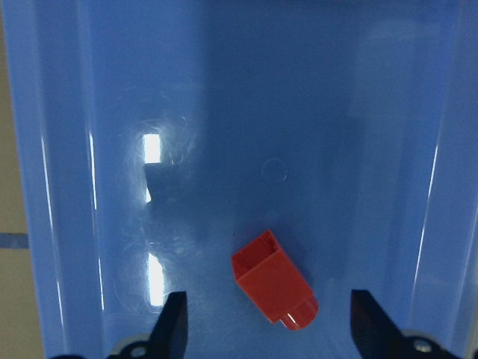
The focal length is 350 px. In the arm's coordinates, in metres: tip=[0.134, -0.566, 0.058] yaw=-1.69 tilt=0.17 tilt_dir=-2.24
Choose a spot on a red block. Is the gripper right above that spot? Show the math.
Red block: pixel (272, 281)
Where the gripper would land: (254, 271)
Error right in the picture ≈ 0.010 m
Error up in the picture ≈ -0.007 m
Picture right, in the arm's axes = (cos(yaw), sin(yaw)) = (cos(-1.69), sin(-1.69)) = (-0.119, -0.993)
Picture up, in the arm's axes = (-sin(yaw), cos(yaw)) = (0.993, -0.119)
Move = error right × picture right + error up × picture up = 0.010 × (-0.119, -0.993) + (-0.007) × (0.993, -0.119) = (-0.008, -0.009) m
Goal = tip + move = (0.134, -0.566) + (-0.008, -0.009) = (0.126, -0.575) m
Distance to move = √((-0.008)² + (-0.009)²) = 0.012 m
Lined up (within 0.02 m)? 0.012 < 0.02, so yes
